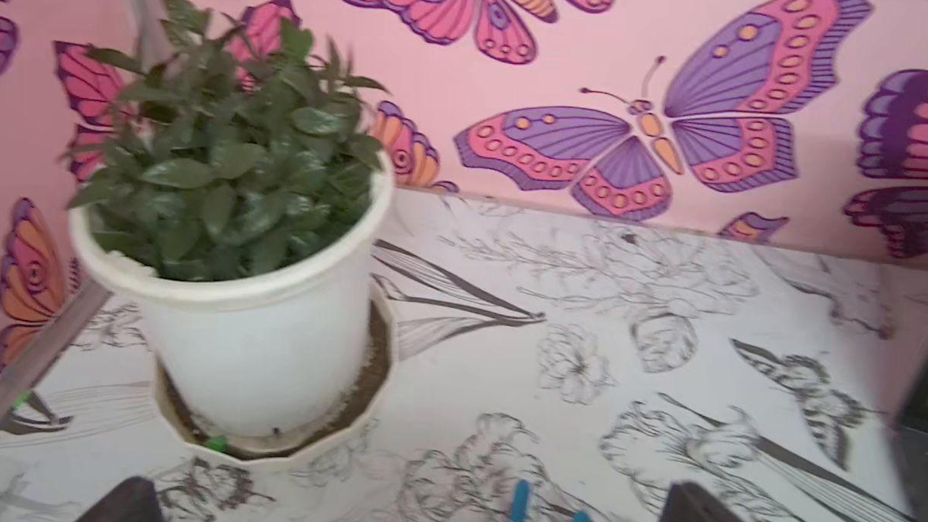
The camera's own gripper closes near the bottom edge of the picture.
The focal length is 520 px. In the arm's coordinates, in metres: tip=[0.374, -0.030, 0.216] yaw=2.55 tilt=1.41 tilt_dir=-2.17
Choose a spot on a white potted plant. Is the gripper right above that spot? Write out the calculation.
White potted plant: at (252, 278)
Where the gripper would land: below the picture
Offset right in the picture: about -0.068 m
Offset up in the picture: about 0.123 m
Picture right, in the arm's axes = (cos(yaw), sin(yaw)) = (cos(2.55), sin(2.55)) = (-0.830, 0.558)
Picture up, in the arm's axes = (-sin(yaw), cos(yaw)) = (-0.558, -0.830)
Move = offset right * picture right + offset up * picture up = -0.068 * (-0.830, 0.558) + 0.123 * (-0.558, -0.830) = (-0.012, -0.140) m
Goal = tip + move = (0.374, -0.030) + (-0.012, -0.140) = (0.362, -0.170) m
Length of the move = sqrt((-0.012)^2 + (-0.140)^2) = 0.141 m
Lined up (within 0.02 m)? 0.141 >= 0.02, so no
